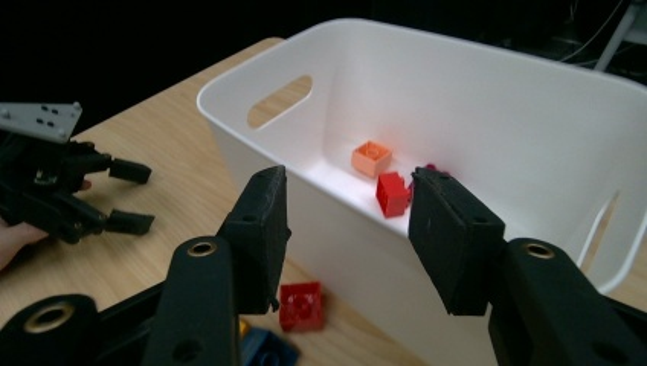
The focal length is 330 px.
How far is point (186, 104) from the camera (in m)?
0.512
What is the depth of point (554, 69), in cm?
22.5
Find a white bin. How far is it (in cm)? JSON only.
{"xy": [528, 124], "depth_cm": 25.4}
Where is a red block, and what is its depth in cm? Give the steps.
Location: (302, 308)
Edge pixels: (301, 284), (301, 330)
Size in pixels = 330 - 284 = 46 px
Actual size: about 3.3 cm
Depth = focal length * actual size / size in pixels = 330 * 3.3 / 46 = 23.7 cm
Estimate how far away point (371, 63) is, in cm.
31.9
